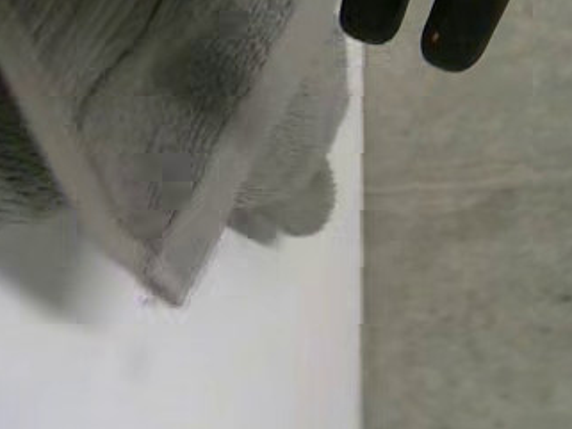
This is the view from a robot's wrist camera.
### Is the spot at (430,422) further back in the scene than the spot at (392,111)? Write 1 for yes and 0 for no.
0

### Is the spot at (216,346) further back in the scene than the spot at (444,164)? Write 1 for yes and 0 for no.
0

### Guess how far the spot at (400,394) is from the lens. Answer in mm.
568 mm.

### Estimate how far the spot at (400,394) lies from the spot at (430,422) in the physical scene. Answer in mm.
29 mm.

### Measure how far the spot at (439,180) and the spot at (444,164) are from each other. Answer in mm.
15 mm.

### Depth of the spot at (439,180) from the viewer? Answer in mm.
610 mm.

